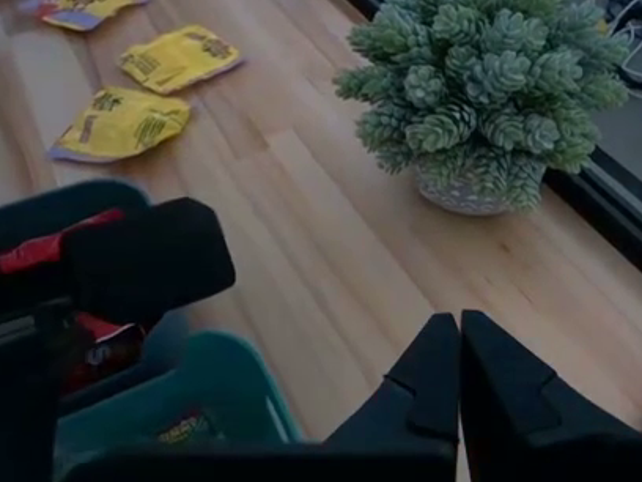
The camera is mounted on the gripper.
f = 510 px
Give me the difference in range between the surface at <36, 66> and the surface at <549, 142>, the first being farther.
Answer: 212 millimeters more distance.
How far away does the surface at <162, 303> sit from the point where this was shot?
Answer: Close to 144 millimeters.
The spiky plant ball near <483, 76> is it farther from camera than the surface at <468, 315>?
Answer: yes
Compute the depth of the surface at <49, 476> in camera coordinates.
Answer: It's about 160 millimeters away.
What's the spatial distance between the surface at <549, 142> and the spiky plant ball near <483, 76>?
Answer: About 47 millimeters, straight-line.
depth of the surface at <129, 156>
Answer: About 373 millimeters.
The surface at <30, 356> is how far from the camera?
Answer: Approximately 148 millimeters.
